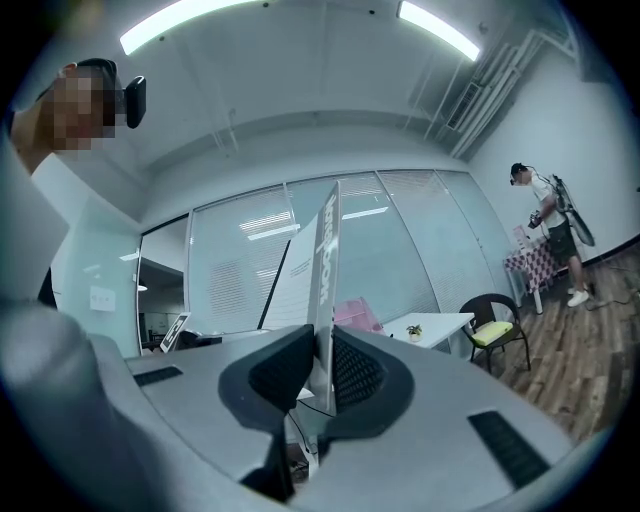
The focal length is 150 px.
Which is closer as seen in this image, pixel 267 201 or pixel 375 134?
pixel 267 201

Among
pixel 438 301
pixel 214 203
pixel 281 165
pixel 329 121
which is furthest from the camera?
pixel 329 121

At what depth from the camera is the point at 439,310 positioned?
1.143 meters

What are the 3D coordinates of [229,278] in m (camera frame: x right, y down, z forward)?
(-0.795, 0.230, 1.196)

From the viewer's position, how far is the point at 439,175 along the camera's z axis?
5.914 ft

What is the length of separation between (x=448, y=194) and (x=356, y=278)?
73.65 inches

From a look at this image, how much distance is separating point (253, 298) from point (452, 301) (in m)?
1.852

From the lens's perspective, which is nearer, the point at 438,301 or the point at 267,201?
the point at 438,301

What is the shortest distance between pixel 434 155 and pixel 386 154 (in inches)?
42.10

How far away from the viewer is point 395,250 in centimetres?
133.6

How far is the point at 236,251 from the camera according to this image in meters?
1.289

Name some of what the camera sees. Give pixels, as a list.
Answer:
- notebook (327, 261)

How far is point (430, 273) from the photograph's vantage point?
1264 millimetres

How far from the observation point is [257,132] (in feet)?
6.093

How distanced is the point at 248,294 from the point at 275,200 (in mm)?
965

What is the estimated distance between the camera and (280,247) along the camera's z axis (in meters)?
1.316

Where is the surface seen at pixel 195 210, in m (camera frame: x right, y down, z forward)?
(-1.435, -0.480, 1.413)

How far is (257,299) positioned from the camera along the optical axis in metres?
1.147
